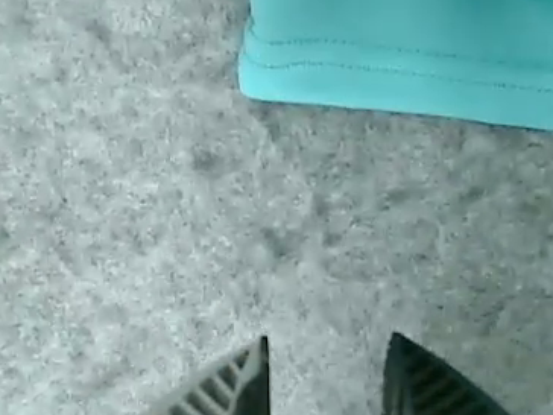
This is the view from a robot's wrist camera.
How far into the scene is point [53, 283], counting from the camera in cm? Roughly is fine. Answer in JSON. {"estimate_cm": 20}
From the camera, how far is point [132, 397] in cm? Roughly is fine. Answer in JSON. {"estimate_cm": 21}
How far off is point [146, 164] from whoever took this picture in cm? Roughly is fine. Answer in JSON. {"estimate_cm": 18}
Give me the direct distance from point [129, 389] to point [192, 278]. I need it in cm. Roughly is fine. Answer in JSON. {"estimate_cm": 4}
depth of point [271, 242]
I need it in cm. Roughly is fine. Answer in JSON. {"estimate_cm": 19}
